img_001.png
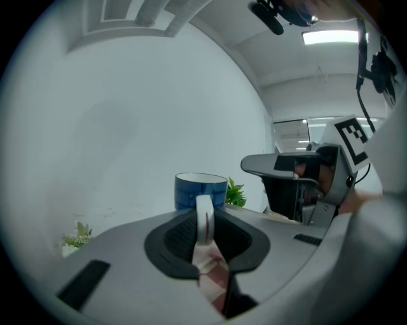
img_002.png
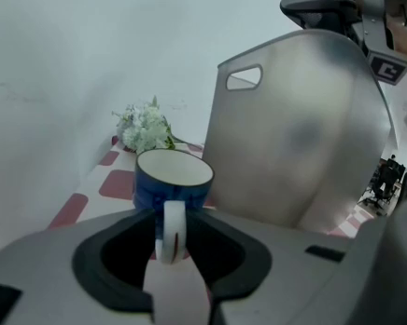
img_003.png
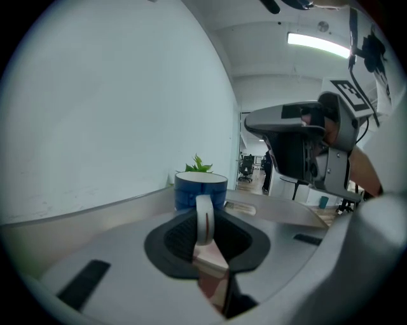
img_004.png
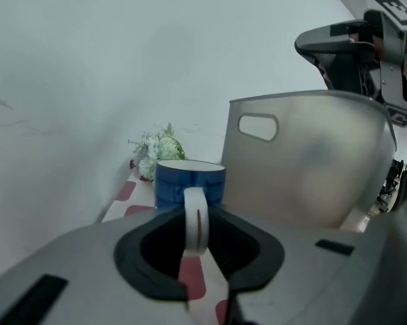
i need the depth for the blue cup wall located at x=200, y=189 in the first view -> 10.1 cm
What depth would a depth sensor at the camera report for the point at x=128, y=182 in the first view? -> 31.5 cm
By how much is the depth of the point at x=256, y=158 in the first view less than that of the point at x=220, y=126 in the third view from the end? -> 10.8 cm
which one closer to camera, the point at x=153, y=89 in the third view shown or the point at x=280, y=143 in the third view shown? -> the point at x=280, y=143 in the third view shown
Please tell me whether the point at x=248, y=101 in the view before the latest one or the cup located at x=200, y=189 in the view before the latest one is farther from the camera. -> the point at x=248, y=101 in the view before the latest one
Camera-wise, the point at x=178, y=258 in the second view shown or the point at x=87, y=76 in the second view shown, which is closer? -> the point at x=178, y=258 in the second view shown
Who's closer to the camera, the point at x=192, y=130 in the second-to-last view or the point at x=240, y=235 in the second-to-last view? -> the point at x=240, y=235 in the second-to-last view
